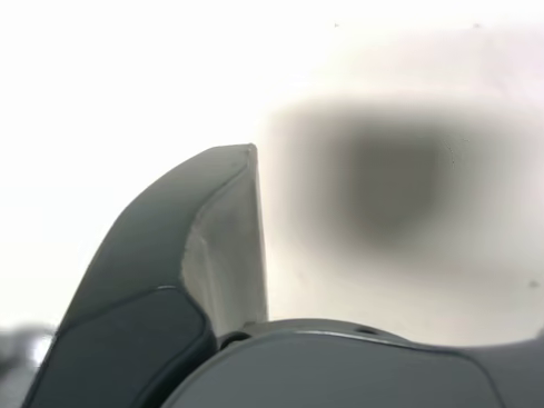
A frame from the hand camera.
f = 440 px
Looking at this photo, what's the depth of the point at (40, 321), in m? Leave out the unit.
0.374
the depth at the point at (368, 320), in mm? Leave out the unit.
325
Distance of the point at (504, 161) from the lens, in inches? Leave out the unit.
10.2
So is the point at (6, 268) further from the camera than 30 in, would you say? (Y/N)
N.
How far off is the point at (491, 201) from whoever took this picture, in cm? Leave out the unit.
27.1
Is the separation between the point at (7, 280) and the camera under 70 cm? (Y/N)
Y.
